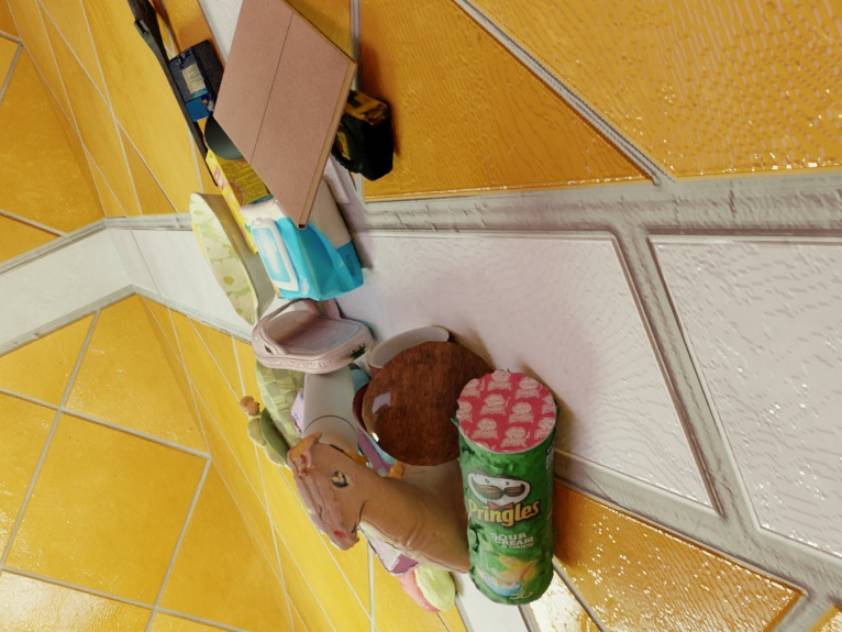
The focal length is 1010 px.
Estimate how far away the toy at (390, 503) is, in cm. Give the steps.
Edges: (295, 485), (466, 518)
Physical size across the line of sight ~ 14.9 cm
Apparent size = sqrt((466 - 295)**2 + (518 - 485)**2) = 174 px
Depth = focal length * physical size / apparent size = 1010 * 14.9 / 174 = 86.5 cm
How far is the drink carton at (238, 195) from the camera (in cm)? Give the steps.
Edges: (205, 158), (256, 252)
Physical size across the line of sight ~ 12.7 cm
Apparent size = sqrt((256 - 205)**2 + (252 - 158)**2) = 107 px
Depth = focal length * physical size / apparent size = 1010 * 12.7 / 107 = 119.9 cm
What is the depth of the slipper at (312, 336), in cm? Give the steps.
Edges: (253, 328), (370, 346)
Physical size across the line of sight ~ 13.2 cm
Apparent size = sqrt((370 - 253)**2 + (346 - 328)**2) = 118 px
Depth = focal length * physical size / apparent size = 1010 * 13.2 / 118 = 113.0 cm
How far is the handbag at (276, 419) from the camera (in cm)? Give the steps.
Edges: (283, 369), (277, 465)
Physical size across the line of sight ~ 12.4 cm
Apparent size = sqrt((283 - 277)**2 + (465 - 369)**2) = 96 px
Depth = focal length * physical size / apparent size = 1010 * 12.4 / 96 = 130.5 cm
